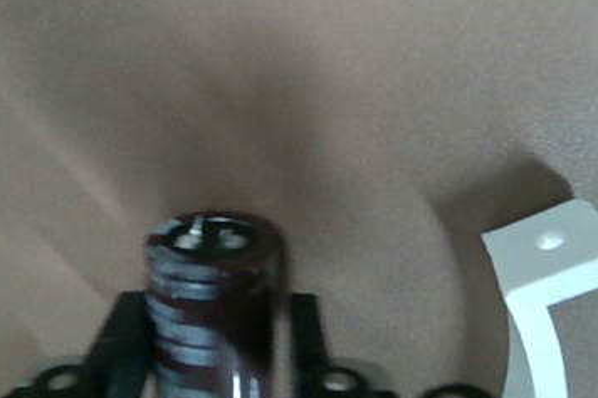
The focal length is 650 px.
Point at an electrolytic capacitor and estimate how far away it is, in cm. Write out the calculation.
Location: (212, 261)
Edge pixels: (155, 328), (272, 328)
Size in pixels = 272 - 155 = 117 px
Physical size ≈ 2.6 cm
Depth = focal length · physical size / size in pixels = 650 · 2.6 / 117 = 14.4 cm
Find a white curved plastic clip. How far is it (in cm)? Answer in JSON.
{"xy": [556, 256], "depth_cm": 13.7}
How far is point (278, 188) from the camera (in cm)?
15.9
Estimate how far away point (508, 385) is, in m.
0.17
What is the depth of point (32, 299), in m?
0.17
